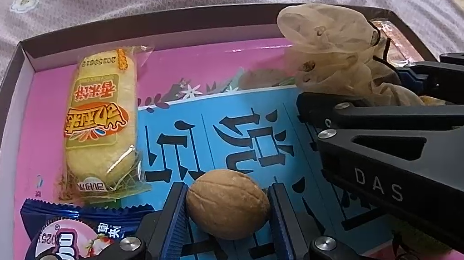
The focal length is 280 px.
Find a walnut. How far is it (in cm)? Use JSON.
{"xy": [229, 206], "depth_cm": 9.8}
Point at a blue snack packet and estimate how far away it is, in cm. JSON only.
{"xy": [72, 243], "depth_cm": 9.0}
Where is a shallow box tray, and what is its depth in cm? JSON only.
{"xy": [145, 24], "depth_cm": 17.3}
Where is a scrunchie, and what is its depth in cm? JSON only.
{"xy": [331, 47], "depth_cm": 12.9}
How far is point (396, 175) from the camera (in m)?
0.06
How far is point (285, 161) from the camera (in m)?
0.15
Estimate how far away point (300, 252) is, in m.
0.07
